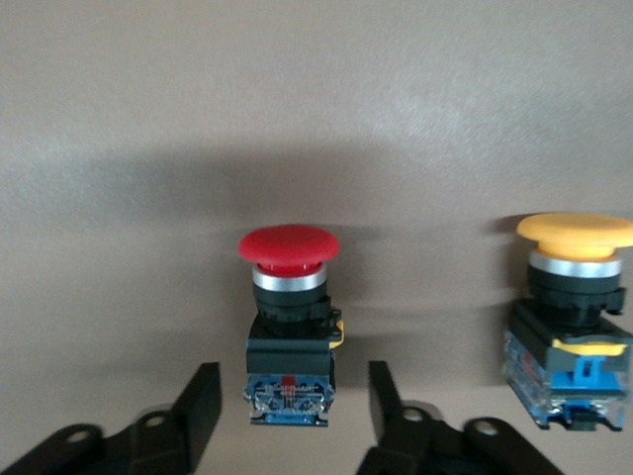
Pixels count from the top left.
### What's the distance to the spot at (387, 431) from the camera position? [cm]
10.6 cm

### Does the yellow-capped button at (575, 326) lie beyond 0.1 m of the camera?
yes

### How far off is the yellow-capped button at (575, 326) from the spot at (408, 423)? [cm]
7.5 cm

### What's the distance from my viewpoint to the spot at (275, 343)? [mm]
148 mm

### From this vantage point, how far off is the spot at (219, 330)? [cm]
17.7 cm

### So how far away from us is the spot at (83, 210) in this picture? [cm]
16.8 cm

